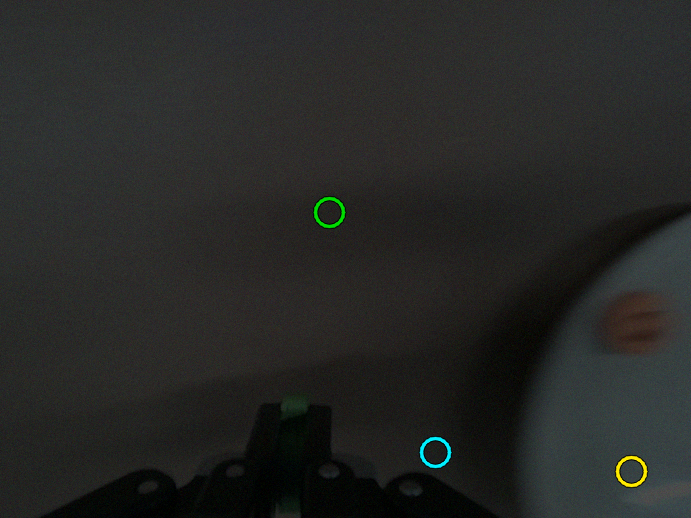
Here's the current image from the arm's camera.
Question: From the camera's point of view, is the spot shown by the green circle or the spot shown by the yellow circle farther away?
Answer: spot shown by the yellow circle

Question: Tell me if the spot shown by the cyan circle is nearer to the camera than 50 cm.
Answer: Yep.

